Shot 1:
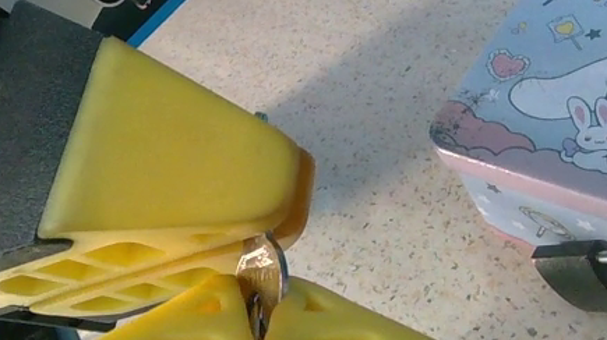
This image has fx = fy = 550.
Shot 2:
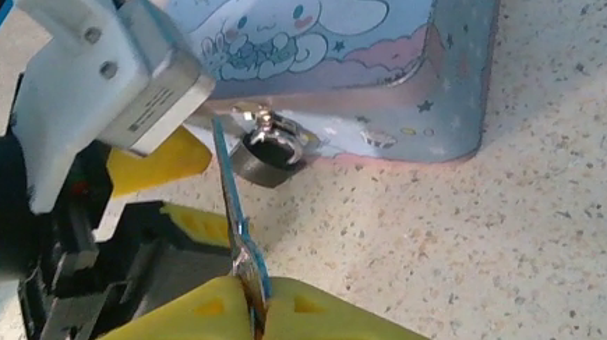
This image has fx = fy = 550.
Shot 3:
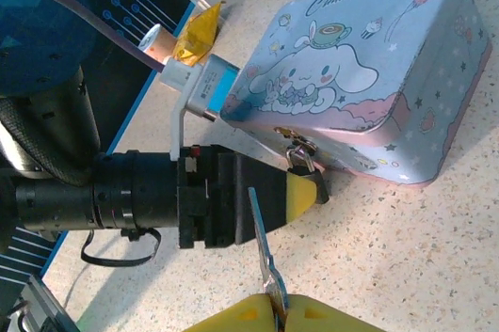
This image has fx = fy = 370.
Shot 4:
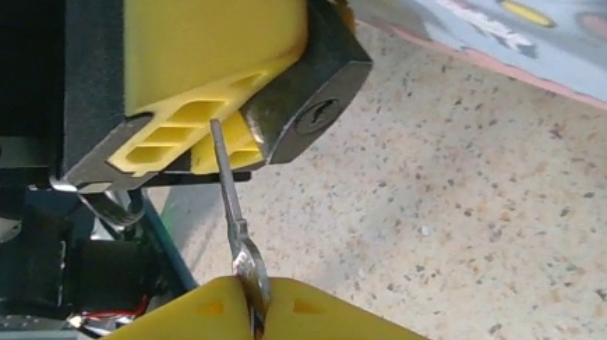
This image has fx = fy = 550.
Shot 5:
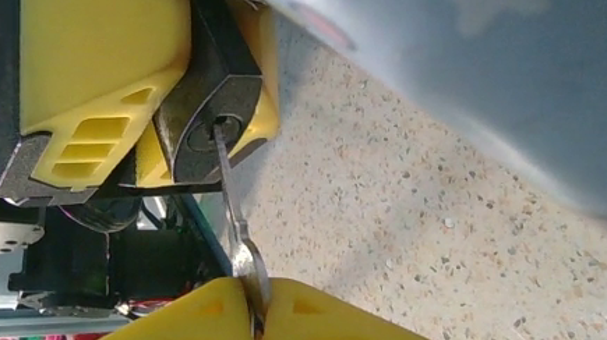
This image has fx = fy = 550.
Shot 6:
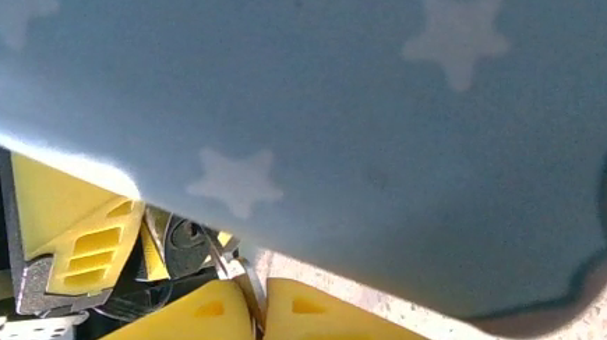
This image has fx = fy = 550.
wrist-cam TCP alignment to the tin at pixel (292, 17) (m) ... right by 0.002, up by 0.058
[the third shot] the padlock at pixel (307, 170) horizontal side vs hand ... right
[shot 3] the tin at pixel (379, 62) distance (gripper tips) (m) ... 0.172
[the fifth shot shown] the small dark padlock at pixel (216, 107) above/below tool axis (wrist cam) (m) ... up by 0.027
